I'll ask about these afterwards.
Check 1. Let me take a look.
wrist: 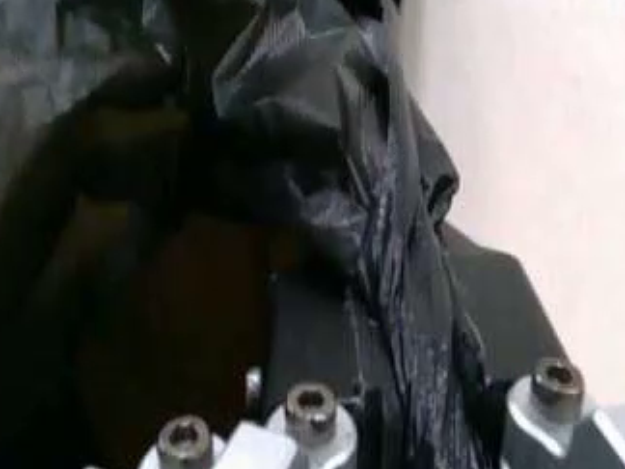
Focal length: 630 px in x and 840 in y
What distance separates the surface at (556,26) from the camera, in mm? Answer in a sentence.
The surface at (556,26) sits about 358 millimetres away.

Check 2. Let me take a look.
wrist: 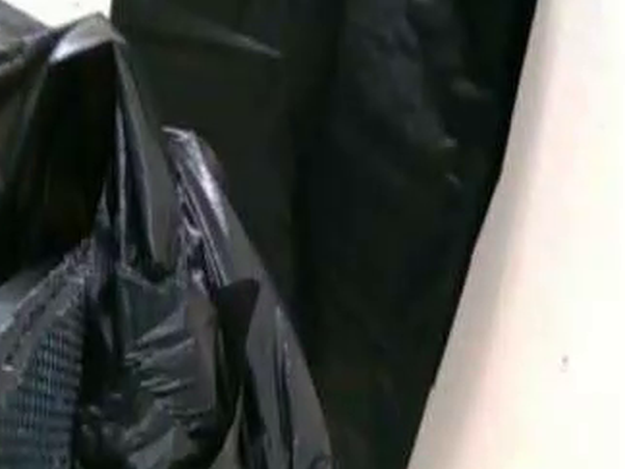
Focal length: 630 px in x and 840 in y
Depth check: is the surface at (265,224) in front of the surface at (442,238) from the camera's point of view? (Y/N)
N

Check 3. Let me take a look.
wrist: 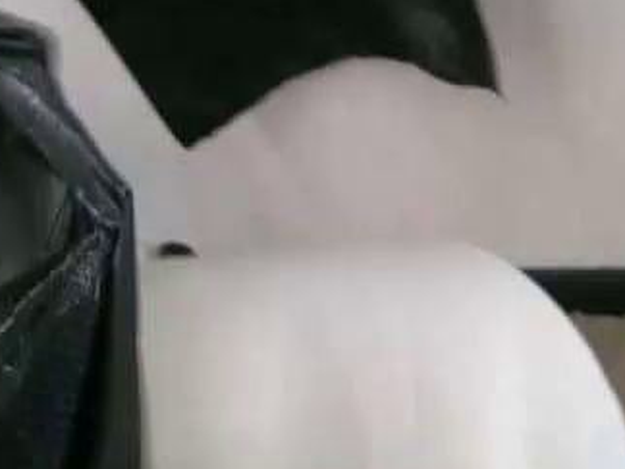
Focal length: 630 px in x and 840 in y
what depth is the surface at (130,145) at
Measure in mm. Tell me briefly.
Estimated at 747 millimetres.

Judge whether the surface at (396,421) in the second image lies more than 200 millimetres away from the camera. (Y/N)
Y

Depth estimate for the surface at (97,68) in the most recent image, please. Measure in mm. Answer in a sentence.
The surface at (97,68) in the most recent image sits about 669 millimetres away.

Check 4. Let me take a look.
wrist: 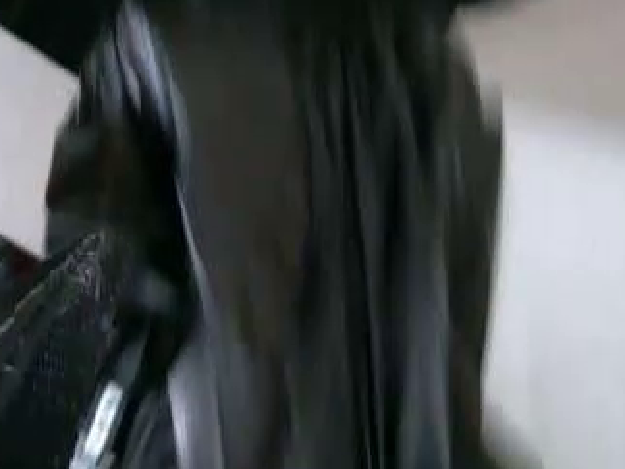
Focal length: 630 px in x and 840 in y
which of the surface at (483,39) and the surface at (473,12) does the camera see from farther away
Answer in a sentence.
The surface at (483,39) is the farther one.

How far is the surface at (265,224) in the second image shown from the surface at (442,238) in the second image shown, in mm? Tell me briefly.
~151 millimetres

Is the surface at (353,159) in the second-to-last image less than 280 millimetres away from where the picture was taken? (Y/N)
N

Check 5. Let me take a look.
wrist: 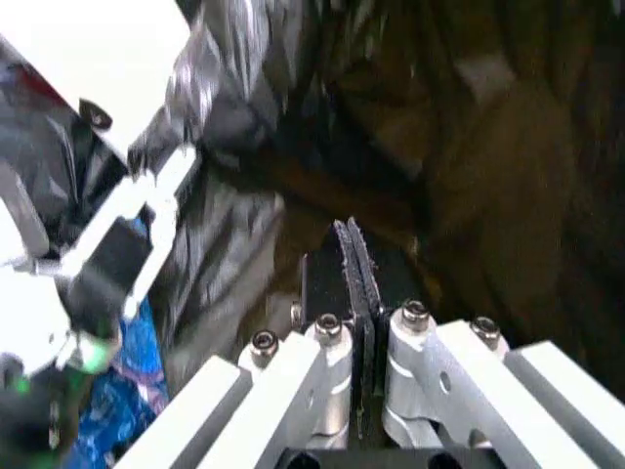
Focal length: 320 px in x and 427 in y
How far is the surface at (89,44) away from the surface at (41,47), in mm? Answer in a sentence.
The distance is about 105 millimetres.

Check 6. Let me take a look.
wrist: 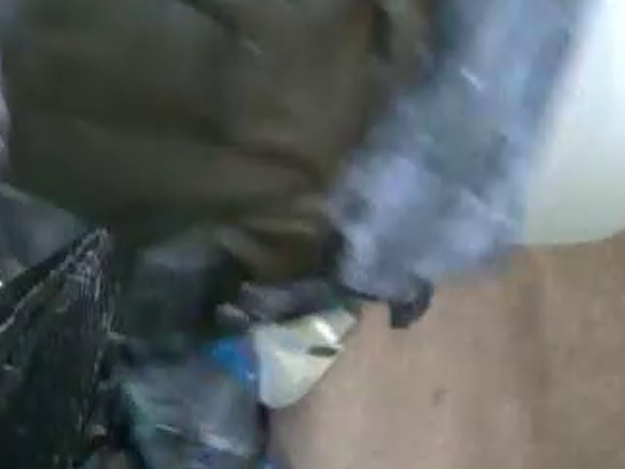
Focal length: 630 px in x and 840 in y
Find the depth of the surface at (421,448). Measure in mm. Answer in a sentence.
The camera is 626 millimetres from the surface at (421,448).

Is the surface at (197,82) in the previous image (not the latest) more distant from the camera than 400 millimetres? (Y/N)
N

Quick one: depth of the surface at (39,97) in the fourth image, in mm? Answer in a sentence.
That's 637 millimetres.

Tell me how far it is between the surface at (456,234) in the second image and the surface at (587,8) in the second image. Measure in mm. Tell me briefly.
Roughly 132 millimetres.

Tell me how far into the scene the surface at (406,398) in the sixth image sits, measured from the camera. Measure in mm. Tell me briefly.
About 655 millimetres from the camera.

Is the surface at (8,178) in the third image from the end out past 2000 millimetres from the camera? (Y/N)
N

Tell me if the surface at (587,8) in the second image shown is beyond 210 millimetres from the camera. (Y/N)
Y

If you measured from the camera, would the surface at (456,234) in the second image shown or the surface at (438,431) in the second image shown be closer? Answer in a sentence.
It's the surface at (456,234) in the second image shown.

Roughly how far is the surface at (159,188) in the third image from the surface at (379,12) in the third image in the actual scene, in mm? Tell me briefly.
Roughly 419 millimetres.

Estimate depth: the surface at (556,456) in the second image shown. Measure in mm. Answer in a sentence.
I'd estimate 420 millimetres.

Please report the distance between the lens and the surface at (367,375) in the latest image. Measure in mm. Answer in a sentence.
I'd say 705 millimetres.

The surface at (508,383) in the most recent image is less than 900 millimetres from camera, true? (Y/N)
Y

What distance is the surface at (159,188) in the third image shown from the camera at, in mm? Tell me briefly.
About 789 millimetres.

